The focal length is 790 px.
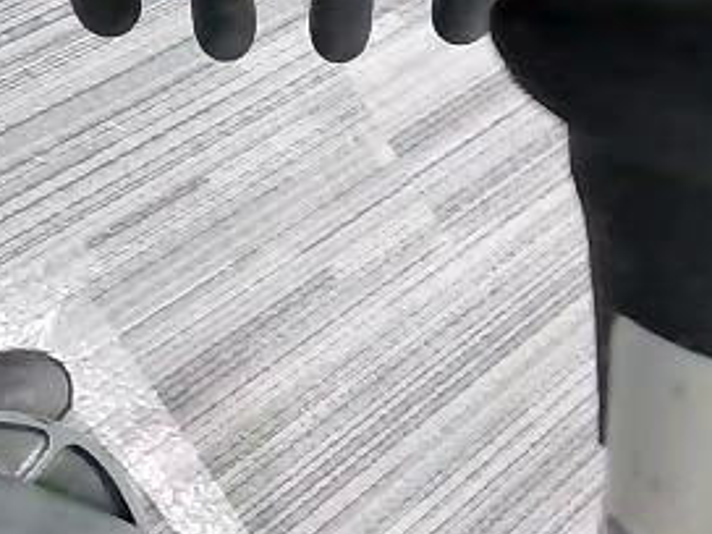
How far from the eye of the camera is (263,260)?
0.587m

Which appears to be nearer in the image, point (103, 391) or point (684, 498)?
point (684, 498)

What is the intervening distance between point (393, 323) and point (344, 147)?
0.474ft

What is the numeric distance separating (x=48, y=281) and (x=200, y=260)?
106 millimetres

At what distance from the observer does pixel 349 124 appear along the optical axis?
2.069ft

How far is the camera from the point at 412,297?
63.4 centimetres

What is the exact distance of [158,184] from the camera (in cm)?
56.2

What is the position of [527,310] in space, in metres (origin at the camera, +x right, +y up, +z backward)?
(0.143, -0.036, -0.679)

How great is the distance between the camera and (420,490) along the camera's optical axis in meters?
0.619

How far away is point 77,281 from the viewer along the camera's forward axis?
531mm

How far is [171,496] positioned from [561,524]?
12.82 inches

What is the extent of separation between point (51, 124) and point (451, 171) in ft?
1.052

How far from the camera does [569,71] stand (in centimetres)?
5.6

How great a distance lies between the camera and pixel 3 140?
525 mm

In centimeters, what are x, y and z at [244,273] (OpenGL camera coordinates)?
(-8.3, -0.4, -58.0)

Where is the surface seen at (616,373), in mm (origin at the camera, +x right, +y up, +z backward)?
(23, -9, -72)

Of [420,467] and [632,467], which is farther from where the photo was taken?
[420,467]

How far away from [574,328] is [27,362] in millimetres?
447

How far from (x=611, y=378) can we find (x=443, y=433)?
0.573 metres

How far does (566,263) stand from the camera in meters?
0.704
